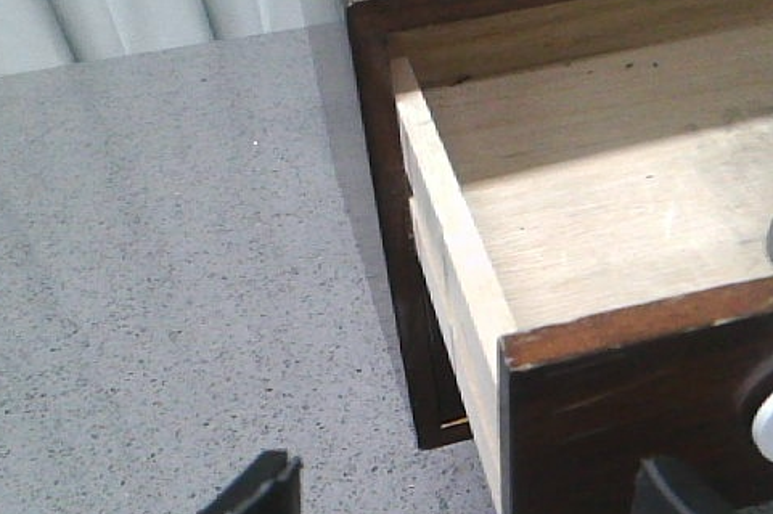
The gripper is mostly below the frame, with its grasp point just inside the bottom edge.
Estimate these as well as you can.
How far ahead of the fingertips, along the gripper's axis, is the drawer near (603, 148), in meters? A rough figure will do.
0.21 meters
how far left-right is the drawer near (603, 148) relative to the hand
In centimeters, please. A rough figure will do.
right: 6 centimeters
